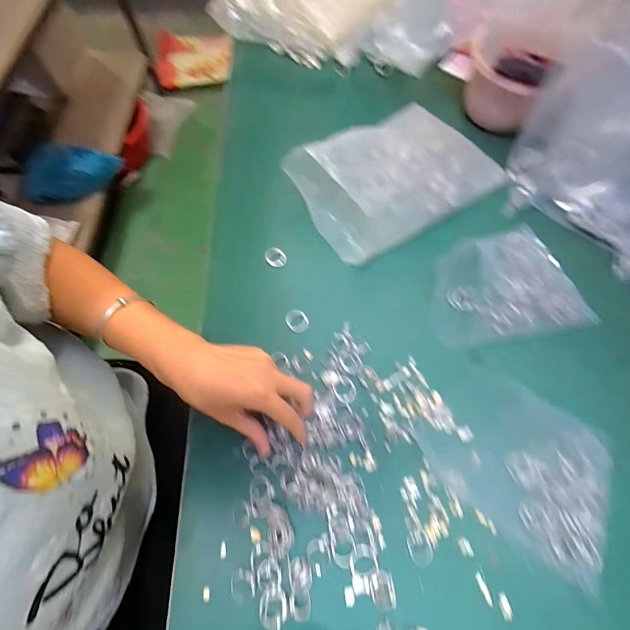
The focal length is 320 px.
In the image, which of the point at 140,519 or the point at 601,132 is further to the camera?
the point at 601,132

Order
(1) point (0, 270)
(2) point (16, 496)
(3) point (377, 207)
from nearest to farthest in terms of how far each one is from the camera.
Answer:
(2) point (16, 496)
(1) point (0, 270)
(3) point (377, 207)

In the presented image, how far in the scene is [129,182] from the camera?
133.0 cm

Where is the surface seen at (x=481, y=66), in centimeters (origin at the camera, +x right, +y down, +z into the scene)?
(21.9, -32.6, 42.4)

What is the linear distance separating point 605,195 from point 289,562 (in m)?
0.552

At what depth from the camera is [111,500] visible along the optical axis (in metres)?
0.244

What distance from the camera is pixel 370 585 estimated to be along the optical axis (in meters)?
0.275

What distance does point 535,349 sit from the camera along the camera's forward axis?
0.352m

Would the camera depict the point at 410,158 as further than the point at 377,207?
Yes

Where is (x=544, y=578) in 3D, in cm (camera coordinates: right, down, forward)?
(20.0, 23.0, 28.1)

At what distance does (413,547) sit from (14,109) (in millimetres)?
1587

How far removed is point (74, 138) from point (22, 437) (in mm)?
1873

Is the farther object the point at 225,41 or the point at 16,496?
the point at 225,41

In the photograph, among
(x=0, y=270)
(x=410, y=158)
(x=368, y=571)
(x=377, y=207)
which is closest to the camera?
(x=0, y=270)

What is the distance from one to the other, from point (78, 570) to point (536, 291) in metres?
0.489

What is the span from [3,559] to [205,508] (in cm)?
15.4

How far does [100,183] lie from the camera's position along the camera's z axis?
1082 millimetres

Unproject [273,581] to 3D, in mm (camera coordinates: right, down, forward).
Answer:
(-35, 224, 271)

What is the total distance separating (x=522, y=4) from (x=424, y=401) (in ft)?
1.533

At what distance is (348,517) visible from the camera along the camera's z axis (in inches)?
11.55

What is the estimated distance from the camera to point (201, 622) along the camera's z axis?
259mm

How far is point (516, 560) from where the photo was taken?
28.7 cm

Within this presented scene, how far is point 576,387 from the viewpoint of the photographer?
0.342 m
